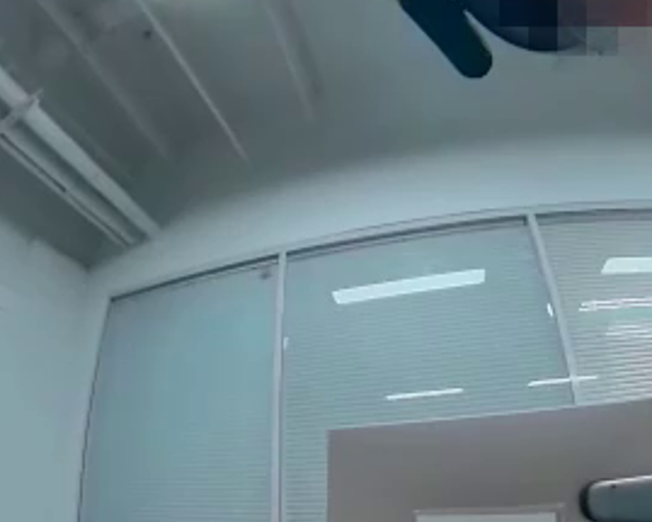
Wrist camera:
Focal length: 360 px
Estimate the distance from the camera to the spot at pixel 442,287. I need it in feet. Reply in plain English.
5 feet or so.

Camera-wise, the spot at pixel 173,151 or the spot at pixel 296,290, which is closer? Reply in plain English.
Looks like the spot at pixel 296,290.

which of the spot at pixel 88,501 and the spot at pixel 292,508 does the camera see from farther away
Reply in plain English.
That's the spot at pixel 88,501.

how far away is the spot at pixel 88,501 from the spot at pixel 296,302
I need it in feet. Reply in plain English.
Around 5 feet, point to point.

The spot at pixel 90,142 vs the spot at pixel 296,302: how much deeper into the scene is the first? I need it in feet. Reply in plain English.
2 feet.

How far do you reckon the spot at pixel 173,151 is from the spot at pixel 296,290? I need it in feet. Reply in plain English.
Around 5 feet, point to point.

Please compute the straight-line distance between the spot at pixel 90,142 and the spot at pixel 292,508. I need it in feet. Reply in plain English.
I'd say 8 feet.

